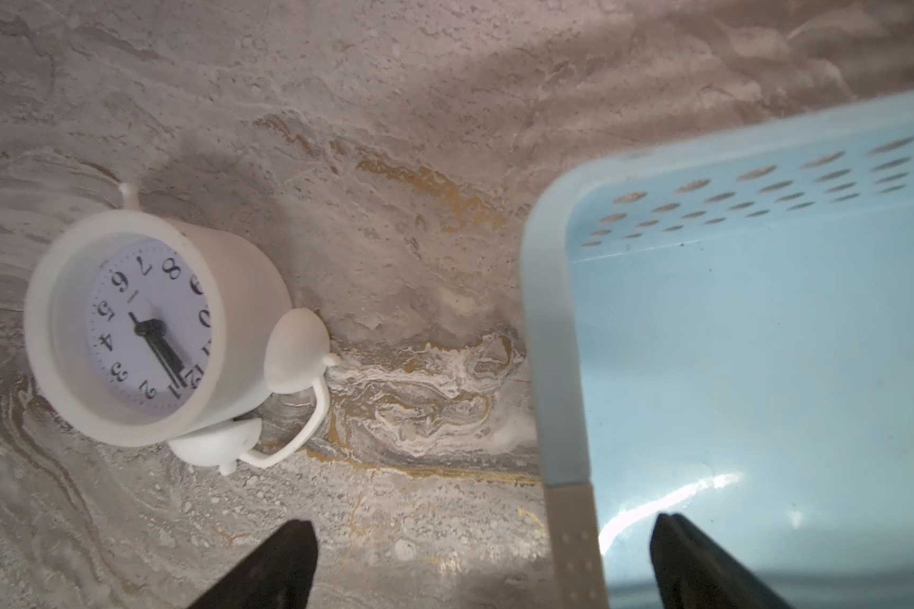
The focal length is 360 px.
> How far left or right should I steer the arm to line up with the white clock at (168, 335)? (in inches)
5.1 to the left
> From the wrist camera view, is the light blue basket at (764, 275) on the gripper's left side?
No.
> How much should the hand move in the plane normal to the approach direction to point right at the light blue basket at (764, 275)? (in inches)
4.6 to the right, then 1.5 up
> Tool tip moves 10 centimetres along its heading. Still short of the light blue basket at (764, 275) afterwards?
No.
